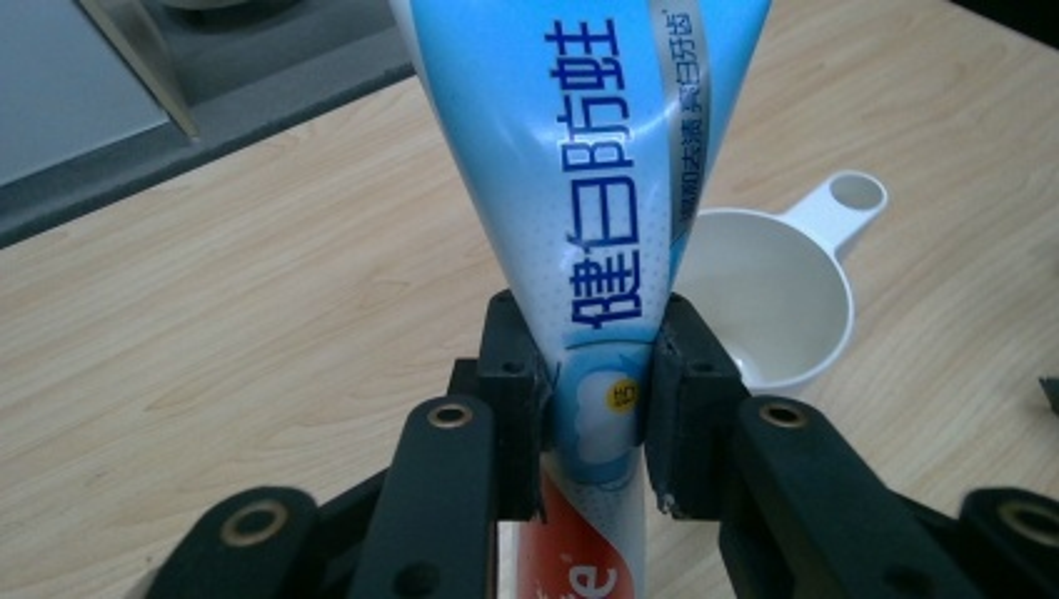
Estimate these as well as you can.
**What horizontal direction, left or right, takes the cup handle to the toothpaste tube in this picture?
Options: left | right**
left

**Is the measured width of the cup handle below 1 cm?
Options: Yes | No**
No

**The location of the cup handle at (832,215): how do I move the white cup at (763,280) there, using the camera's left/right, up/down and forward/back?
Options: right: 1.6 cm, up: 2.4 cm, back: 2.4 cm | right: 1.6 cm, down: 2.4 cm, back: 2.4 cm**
right: 1.6 cm, up: 2.4 cm, back: 2.4 cm

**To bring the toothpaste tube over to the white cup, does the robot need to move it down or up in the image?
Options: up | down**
down

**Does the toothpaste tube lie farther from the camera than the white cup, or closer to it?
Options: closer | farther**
closer

